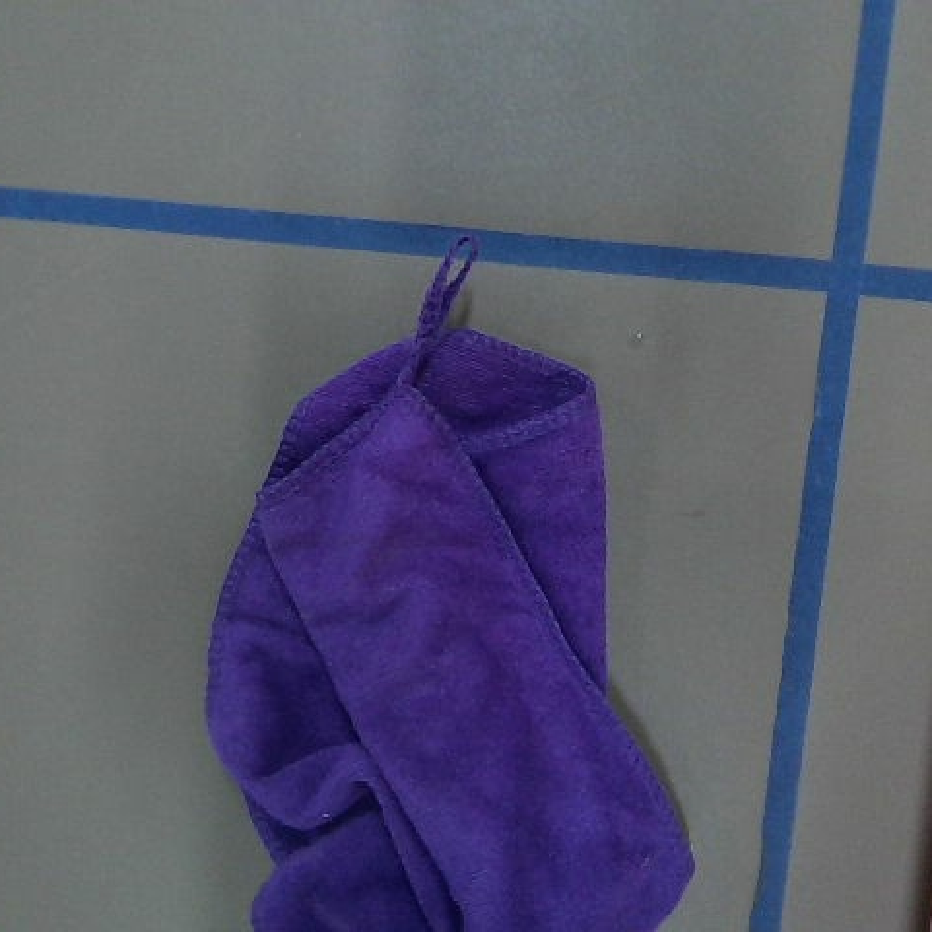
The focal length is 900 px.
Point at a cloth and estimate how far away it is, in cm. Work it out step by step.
Position in the image: (437, 767)
Endpoints: (210, 656), (602, 574)
Size in pixels = sqrt((602 - 210)**2 + (656 - 574)**2) = 400 px
Real size ~ 12.6 cm
Depth = focal length * real size / size in pixels = 900 * 12.6 / 400 = 28.4 cm
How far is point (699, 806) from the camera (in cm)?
28.9
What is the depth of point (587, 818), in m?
0.272
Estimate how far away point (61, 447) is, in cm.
29.6
